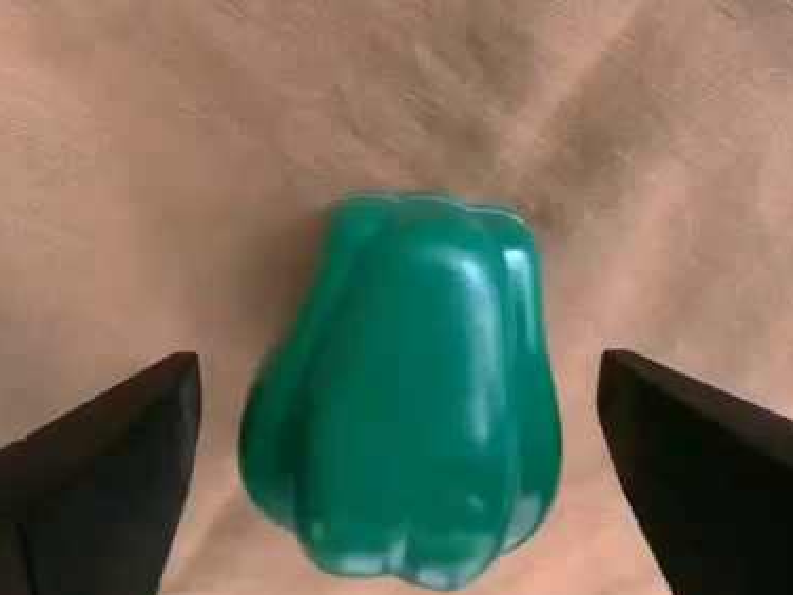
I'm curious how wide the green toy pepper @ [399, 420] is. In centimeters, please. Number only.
4.0
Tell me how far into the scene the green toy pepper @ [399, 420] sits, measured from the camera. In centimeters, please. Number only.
8.4
